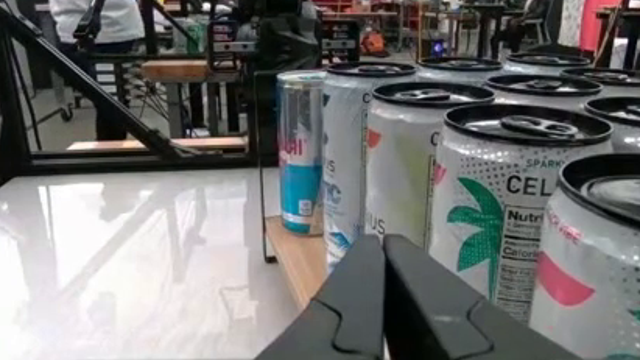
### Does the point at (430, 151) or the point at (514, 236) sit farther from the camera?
the point at (430, 151)

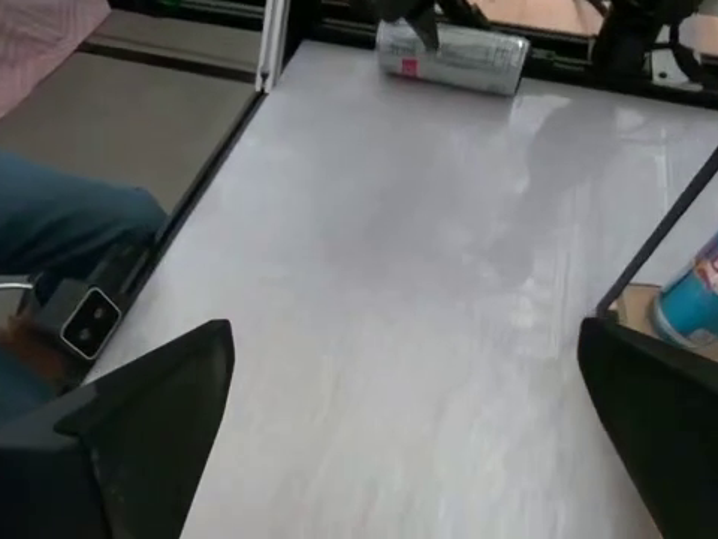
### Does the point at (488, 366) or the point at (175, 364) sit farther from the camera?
the point at (488, 366)

